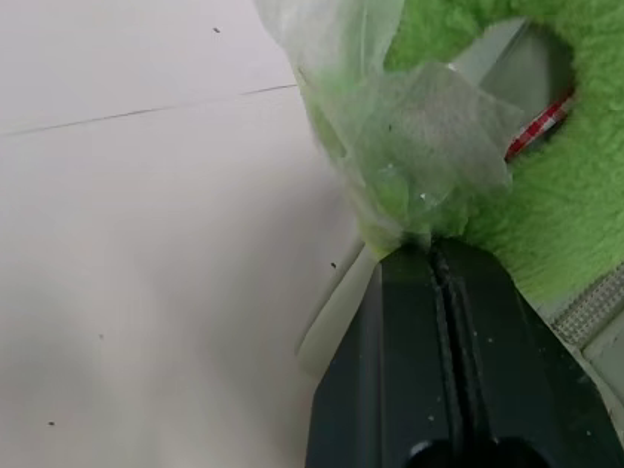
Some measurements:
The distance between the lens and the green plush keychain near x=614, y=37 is sixty-nine millimetres.
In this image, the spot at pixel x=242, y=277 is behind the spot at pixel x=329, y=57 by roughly one hundred nineteen millimetres.
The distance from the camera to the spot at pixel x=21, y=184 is two hundred seven millimetres.
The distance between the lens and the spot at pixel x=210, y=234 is two hundred eleven millimetres.
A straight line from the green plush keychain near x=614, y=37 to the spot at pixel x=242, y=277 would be one hundred forty-nine millimetres long.
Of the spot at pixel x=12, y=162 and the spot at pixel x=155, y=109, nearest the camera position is the spot at pixel x=12, y=162.
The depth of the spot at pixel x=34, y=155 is two hundred eighteen millimetres.
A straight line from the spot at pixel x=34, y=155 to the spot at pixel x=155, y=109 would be fifty-six millimetres long.
